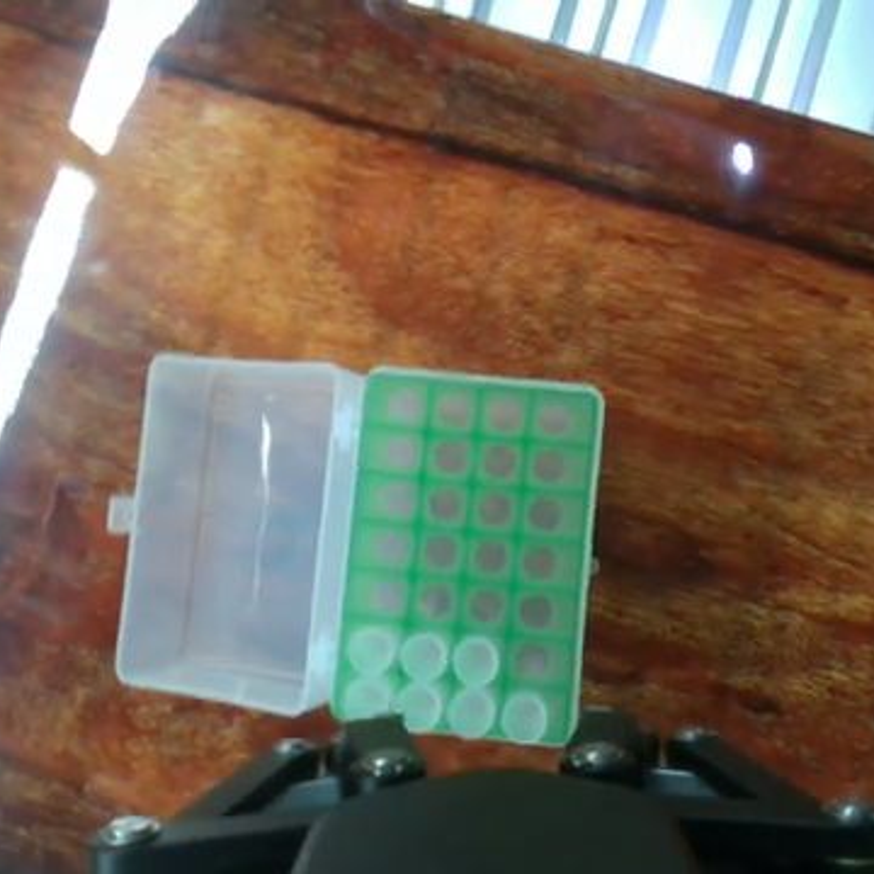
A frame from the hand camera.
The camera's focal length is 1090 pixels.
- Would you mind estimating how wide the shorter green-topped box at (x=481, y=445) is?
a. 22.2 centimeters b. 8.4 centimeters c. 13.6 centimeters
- b
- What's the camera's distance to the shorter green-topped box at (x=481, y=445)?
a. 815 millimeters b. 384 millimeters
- b
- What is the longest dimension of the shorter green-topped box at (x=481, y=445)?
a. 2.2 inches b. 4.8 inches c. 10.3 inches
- b
